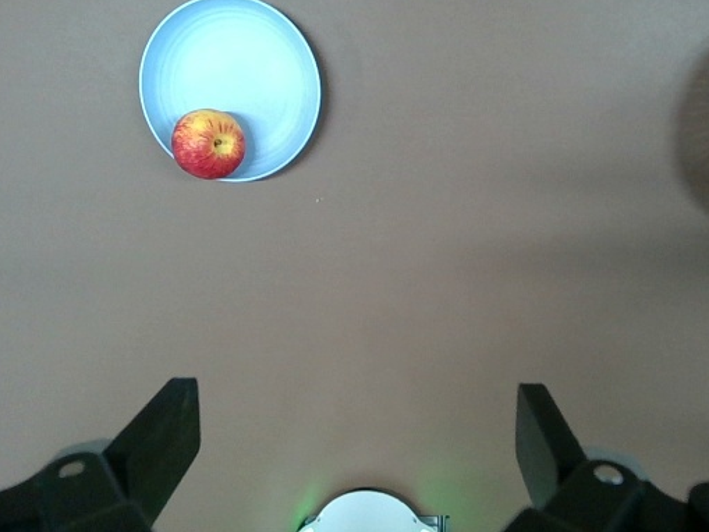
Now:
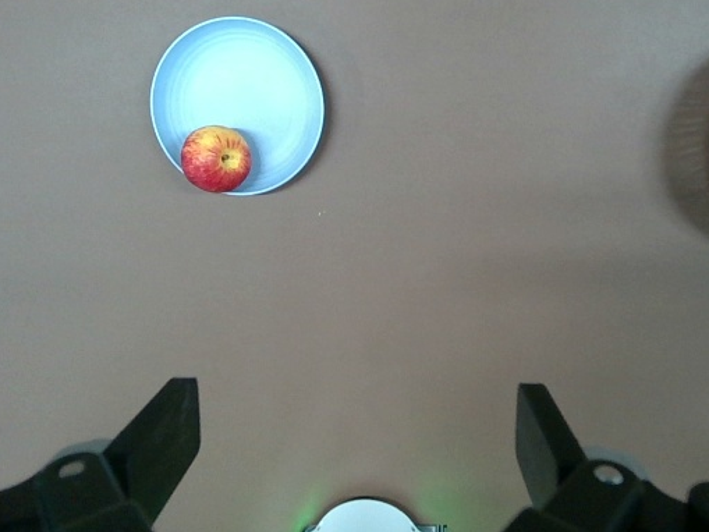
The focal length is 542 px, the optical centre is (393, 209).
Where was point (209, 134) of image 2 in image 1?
[201, 118]
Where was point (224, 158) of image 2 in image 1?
[217, 143]
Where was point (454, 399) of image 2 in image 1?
[457, 389]
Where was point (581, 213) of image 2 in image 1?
[589, 199]
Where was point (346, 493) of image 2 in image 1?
[346, 484]
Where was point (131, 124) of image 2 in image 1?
[120, 108]
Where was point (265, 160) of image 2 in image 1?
[259, 145]
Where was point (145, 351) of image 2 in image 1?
[140, 342]
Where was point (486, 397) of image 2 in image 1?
[490, 388]
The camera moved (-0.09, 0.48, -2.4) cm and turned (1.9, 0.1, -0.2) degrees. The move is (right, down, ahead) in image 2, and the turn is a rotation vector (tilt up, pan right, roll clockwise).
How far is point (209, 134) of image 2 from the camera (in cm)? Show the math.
Same point in image 1: (201, 118)
Lens distortion: small
Corrected for the turn = (201, 118) rotated by (-1.9, -0.1, 0.2) degrees = (201, 136)
Parallax in x = 201 - 209 = -8 px, too small to triangulate
Depth ≈ 58.6 cm
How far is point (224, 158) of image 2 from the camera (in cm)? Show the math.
Same point in image 1: (217, 143)
Lens distortion: small
Corrected for the turn = (217, 143) rotated by (-1.9, -0.1, 0.2) degrees = (217, 161)
Parallax in x = 217 - 224 = -7 px, too small to triangulate
Depth ≈ 59.1 cm
